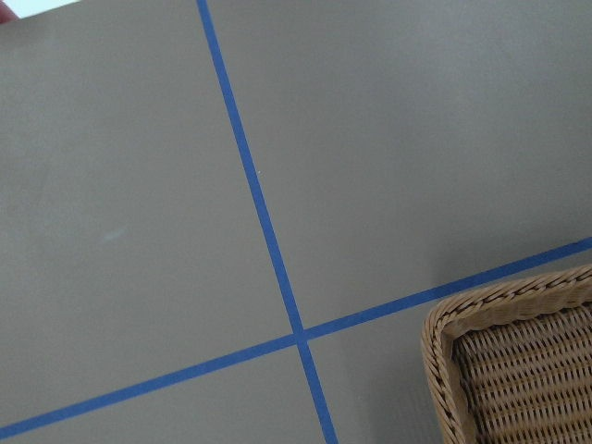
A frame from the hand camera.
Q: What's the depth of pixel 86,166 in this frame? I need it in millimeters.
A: Maybe 439 mm.
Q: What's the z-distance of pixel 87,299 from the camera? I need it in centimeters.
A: Roughly 41.4 cm.
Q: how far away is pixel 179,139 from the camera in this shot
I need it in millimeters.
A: It's about 440 mm away.
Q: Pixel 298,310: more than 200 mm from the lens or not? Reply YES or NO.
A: YES
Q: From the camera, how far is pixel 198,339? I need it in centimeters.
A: Around 40.2 cm.
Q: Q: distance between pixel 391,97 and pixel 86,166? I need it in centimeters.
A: Just about 32.0 cm.
